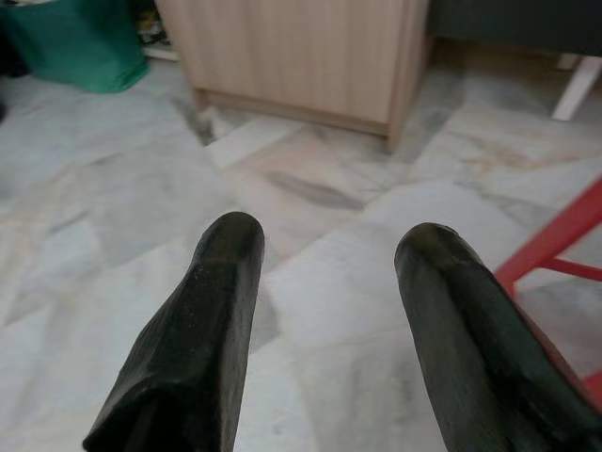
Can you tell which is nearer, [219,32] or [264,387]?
[264,387]

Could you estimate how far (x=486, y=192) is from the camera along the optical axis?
2.874 ft

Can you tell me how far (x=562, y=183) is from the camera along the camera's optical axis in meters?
0.876

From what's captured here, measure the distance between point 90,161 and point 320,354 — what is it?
32.28 inches

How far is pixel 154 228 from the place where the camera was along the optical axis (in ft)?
2.911

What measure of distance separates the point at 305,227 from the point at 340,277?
0.476 feet

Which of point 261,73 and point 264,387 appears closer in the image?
point 264,387

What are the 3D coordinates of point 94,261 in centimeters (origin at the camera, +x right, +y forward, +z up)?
(-46.8, 85.1, -8.3)

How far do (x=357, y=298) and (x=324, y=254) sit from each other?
0.395ft

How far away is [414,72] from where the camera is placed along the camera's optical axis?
89.6 cm

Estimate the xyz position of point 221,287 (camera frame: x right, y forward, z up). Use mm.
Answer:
(-14, 67, -11)

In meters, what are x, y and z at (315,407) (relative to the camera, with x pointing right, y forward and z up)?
(0.023, 0.638, -0.309)

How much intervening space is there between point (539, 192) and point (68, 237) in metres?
1.106

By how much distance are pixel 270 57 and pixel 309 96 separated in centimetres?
12.8

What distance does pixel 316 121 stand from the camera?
40.18 inches

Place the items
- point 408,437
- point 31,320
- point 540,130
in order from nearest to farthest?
point 408,437 < point 31,320 < point 540,130

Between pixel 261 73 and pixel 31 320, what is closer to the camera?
pixel 31 320

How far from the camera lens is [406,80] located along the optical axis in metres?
0.839

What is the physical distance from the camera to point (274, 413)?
637 mm

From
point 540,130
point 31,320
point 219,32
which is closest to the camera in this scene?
point 31,320

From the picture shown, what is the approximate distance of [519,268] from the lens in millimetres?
604

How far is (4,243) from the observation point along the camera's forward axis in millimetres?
900

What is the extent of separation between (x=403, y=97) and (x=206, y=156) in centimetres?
52.3
